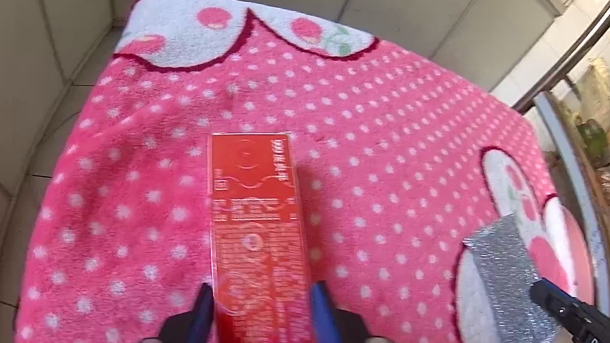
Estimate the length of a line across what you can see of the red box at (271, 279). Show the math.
Real size ≈ 3.9 cm
Endpoints: (213, 285), (308, 276)
Size in pixels = √((308 − 213)² + (285 − 276)²) = 95 px
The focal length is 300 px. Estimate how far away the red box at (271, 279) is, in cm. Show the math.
Depth = focal length × real size ÷ size in pixels = 300 × 3.9 ÷ 95 = 12.3 cm
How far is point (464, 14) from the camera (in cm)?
67.1
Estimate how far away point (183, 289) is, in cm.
13.2
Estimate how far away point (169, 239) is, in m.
0.14
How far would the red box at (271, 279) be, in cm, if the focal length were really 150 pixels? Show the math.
Depth = focal length × real size ÷ size in pixels = 150 × 3.9 ÷ 95 = 6.2 cm
